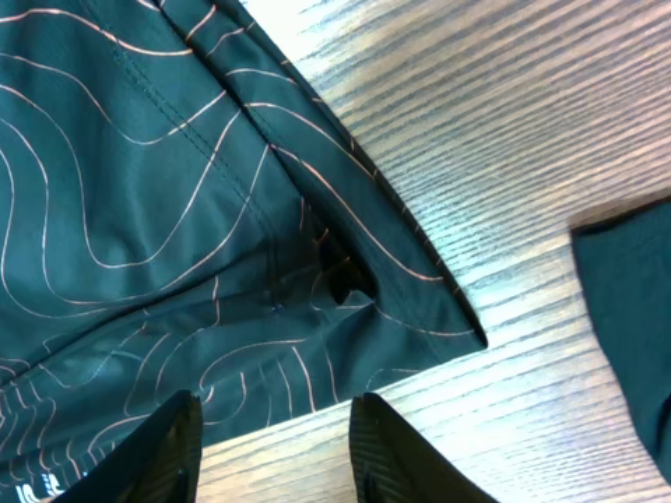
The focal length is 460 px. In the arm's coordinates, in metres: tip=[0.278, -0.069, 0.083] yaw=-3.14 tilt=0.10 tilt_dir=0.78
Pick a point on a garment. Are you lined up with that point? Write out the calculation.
Garment: pixel (127, 236)
Spot straight below the gripper: (291, 237)
Gap right in the image ~ -0.060 m
Gap up in the image ~ 0.000 m
Image right, in the arm's axes = (cos(yaw), sin(yaw)) = (cos(-3.14), sin(-3.14)) = (-1.000, -0.002)
Image up, in the arm's axes = (-sin(yaw), cos(yaw)) = (0.002, -1.000)
Move = gap right * image right + gap up * image up = -0.060 * (-1.000, -0.002) + 0.000 * (0.002, -1.000) = (0.060, 0.000) m
New position = tip + move = (0.278, -0.069) + (0.060, 0.000) = (0.338, -0.069) m
Distance to move = sqrt(0.060**2 + 0.000**2) = 0.060 m
Lined up (within 0.02 m)? 0.060 >= 0.02, so no
